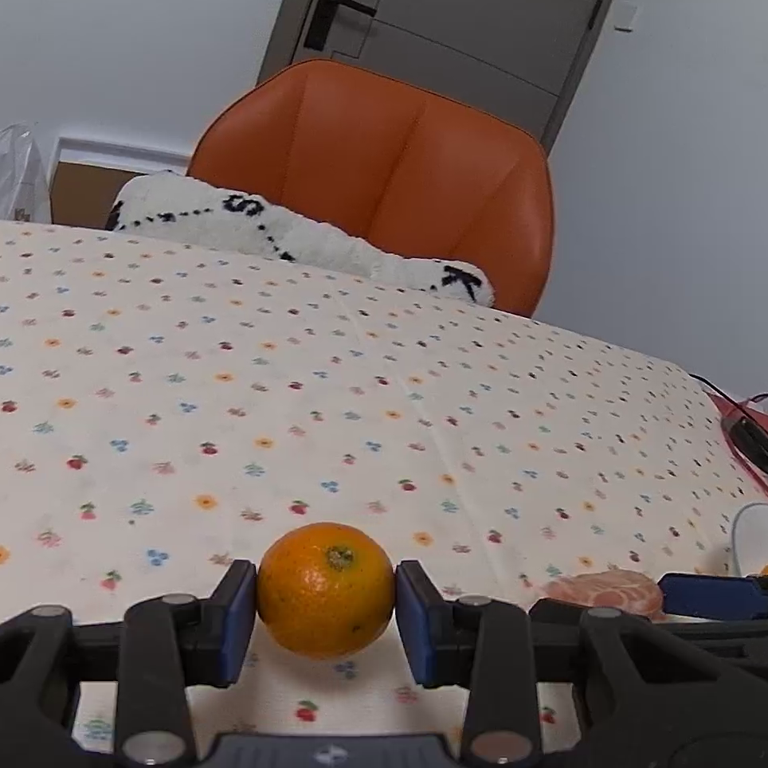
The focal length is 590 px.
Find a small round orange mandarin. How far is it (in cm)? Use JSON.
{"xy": [325, 589], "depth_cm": 14.1}
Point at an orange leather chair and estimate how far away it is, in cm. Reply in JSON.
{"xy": [391, 173], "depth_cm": 74.4}
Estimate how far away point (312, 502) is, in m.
0.24
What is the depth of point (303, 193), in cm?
74.7
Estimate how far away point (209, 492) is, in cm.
22.6
